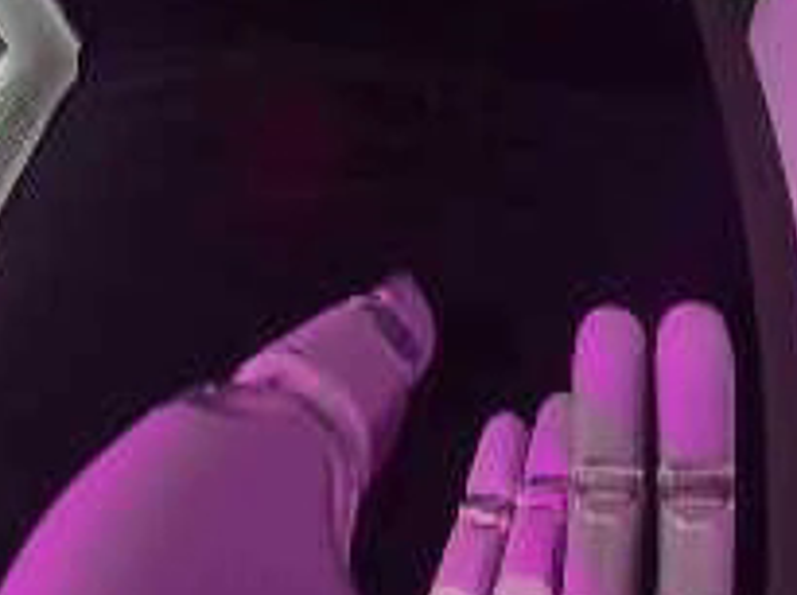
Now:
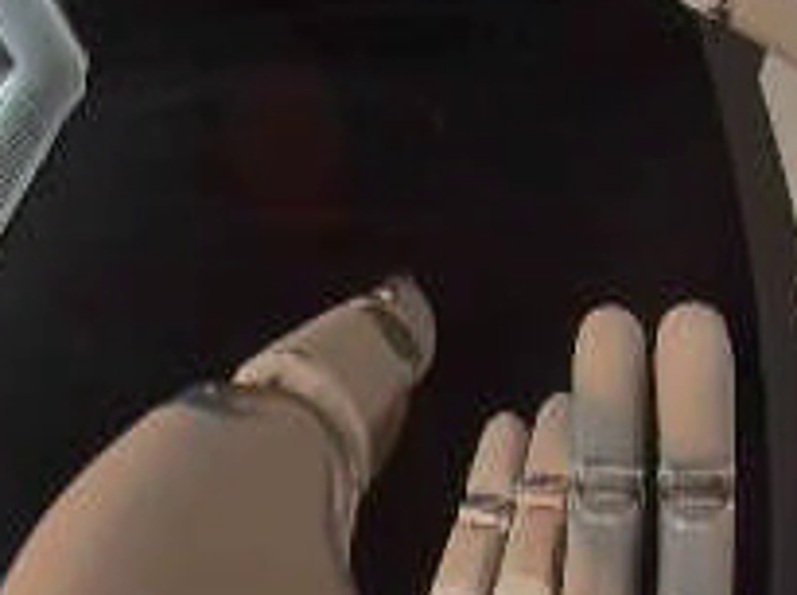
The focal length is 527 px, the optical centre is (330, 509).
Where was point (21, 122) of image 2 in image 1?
[14, 107]
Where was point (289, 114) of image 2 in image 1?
[284, 94]
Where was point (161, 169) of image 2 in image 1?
[156, 151]
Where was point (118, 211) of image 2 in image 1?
[114, 194]
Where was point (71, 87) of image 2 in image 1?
[64, 72]
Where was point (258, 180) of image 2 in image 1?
[254, 160]
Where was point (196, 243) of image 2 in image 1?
[193, 222]
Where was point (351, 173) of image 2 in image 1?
[347, 150]
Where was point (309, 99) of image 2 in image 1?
[303, 78]
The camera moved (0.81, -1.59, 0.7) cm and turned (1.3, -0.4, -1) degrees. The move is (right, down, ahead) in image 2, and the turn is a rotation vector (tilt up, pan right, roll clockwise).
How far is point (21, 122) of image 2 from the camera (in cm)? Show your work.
Match in image 1: (14, 107)
Lens distortion: too large to triangulate
Estimated depth ≈ 135.7 cm
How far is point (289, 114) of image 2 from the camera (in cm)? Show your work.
Match in image 1: (284, 94)
Lens distortion: too large to triangulate
Estimated depth ≈ 105.7 cm
